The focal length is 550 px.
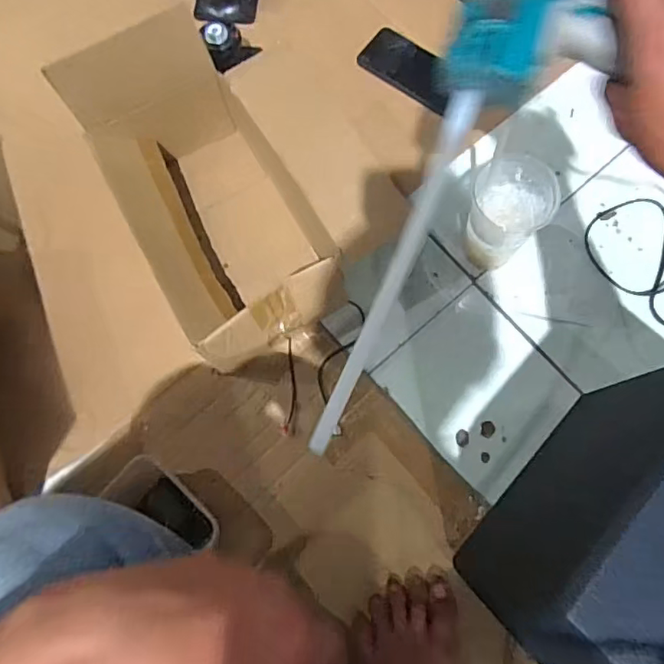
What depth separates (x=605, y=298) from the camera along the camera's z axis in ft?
2.27

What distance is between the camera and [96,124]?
2.122 ft

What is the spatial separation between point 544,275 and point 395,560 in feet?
1.28

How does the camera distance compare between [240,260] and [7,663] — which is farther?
[240,260]

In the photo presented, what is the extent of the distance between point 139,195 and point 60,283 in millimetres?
167

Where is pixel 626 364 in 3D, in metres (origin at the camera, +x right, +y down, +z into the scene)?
(0.365, 0.040, 0.664)

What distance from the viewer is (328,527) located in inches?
25.62

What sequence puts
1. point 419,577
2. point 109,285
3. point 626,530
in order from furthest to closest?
point 109,285 > point 419,577 > point 626,530

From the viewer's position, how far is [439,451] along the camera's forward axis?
663 millimetres

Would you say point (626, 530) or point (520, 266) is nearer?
point (626, 530)

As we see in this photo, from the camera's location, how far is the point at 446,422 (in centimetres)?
67.1

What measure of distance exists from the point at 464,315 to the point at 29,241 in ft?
1.89

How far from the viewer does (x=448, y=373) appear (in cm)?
68.8

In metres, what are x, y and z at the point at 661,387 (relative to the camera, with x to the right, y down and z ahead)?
(0.316, 0.053, 0.513)

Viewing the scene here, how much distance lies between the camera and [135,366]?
0.70 metres

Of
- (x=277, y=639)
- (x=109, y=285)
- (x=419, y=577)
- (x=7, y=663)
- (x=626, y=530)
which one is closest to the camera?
(x=7, y=663)

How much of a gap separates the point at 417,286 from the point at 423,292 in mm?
11

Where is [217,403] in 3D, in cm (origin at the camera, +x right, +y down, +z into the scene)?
(-13.4, 8.3, 68.9)

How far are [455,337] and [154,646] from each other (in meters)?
0.52

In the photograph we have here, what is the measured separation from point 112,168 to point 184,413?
0.30 m

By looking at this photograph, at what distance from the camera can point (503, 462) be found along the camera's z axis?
2.148 ft

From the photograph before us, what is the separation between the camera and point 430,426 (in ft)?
2.20
